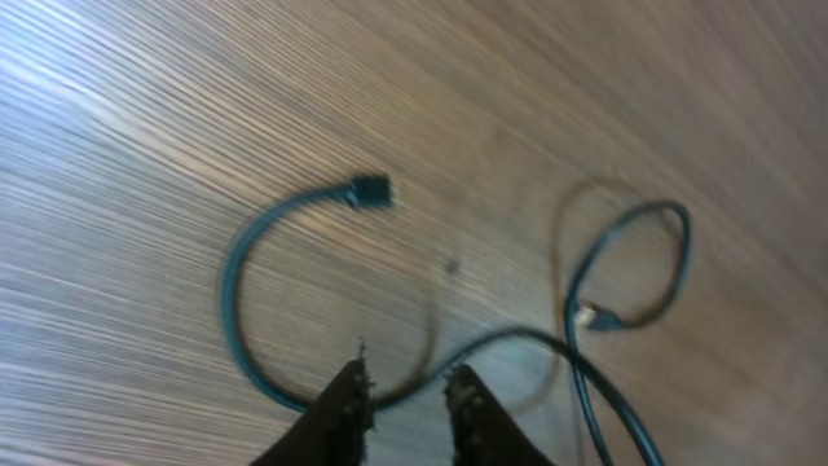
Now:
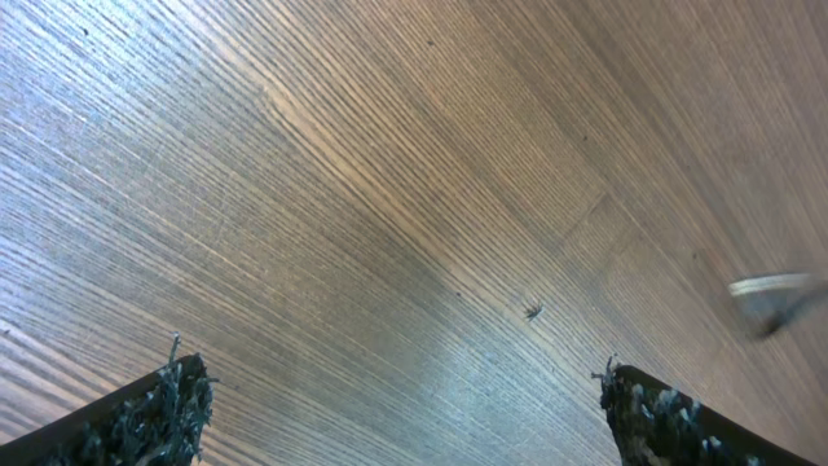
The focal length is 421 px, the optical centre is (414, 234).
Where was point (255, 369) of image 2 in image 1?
[161, 393]
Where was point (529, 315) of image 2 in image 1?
[450, 270]
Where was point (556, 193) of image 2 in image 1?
[442, 139]
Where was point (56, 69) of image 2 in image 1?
out of view
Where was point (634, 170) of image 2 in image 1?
[522, 96]
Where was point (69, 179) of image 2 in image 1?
out of view
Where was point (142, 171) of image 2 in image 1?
out of view
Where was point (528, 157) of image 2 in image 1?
[399, 109]
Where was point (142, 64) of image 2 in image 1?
out of view
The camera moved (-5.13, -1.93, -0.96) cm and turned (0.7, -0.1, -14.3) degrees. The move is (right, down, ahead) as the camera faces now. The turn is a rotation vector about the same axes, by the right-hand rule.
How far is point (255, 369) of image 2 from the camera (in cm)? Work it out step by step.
Same point in image 1: (161, 393)
Lens distortion: small
Without the rotation = (161, 393) rotated by (-0.7, 0.1, 14.3) degrees = (129, 331)
Disparity in x = 129 - 255 = -126 px
Pixels from centre = 129 - 414 = -285 px
Depth = (focal length × move right - pixels from centre × move ahead) / disparity = (421 × (-5.13) - (-285) × (-0.96)) / (-126) = (-2159.73 - 273.6) / (-126) = -2433.33 / (-126) = 19.3 cm
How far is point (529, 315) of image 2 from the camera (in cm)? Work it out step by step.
Same point in image 1: (450, 270)
Lens distortion: small
Without the rotation = (450, 270) rotated by (-0.7, 0.1, 14.3) degrees = (440, 283)
Disparity in x = 440 - 529 = -89 px
Pixels from centre = 440 - 414 = 26 px
Depth = (focal length × move right - pixels from centre × move ahead) / disparity = (421 × (-5.13) - 26 × (-0.96)) / (-89) = (-2159.73 - (-24.96)) / (-89) = -2134.77 / (-89) = 24.0 cm
